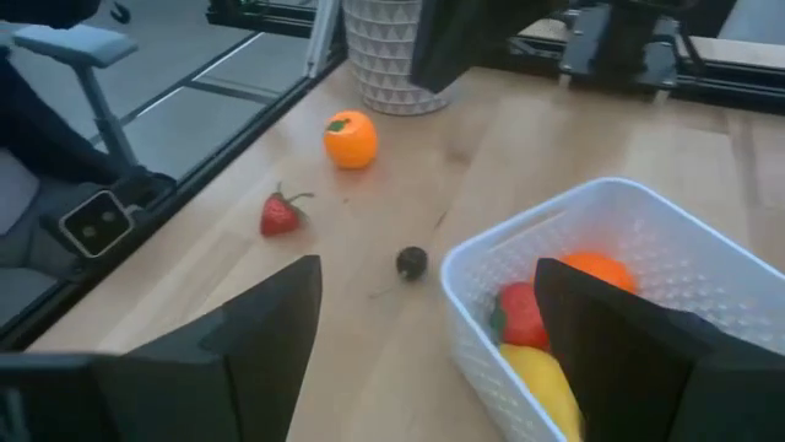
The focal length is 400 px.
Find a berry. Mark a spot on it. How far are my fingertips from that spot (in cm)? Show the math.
Where the fingertips would meet: pixel (429, 285), depth ≈ 10.9 cm
Berry: pixel (413, 260), depth ≈ 29.8 cm
Forward = object depth - fingertip depth = 29.8 - 10.9 = 18.9 cm
Right of the fingertips ≈ 0.7 cm
Down from the fingertips ≈ 1.3 cm
Distance = sqrt(forward^2 + right^2 + down^2) = sqrt(18.9^2 + 0.7^2 + 1.3^2) = 19.0 cm
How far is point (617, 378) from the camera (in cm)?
7.5
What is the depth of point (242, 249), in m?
0.338
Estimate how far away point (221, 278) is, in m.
0.319
